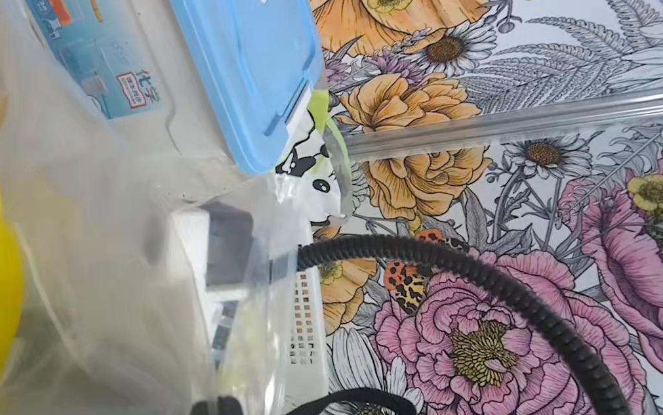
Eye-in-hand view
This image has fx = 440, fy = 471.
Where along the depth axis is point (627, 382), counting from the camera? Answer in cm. 76.6 centimeters
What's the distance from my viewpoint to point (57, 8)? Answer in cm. 30.5 centimeters
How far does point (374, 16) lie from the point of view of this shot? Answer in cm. 68.4 centimeters
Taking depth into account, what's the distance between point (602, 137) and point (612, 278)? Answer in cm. 22.6 centimeters
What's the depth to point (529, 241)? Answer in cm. 86.0 centimeters
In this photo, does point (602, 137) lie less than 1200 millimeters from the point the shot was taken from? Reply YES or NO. YES
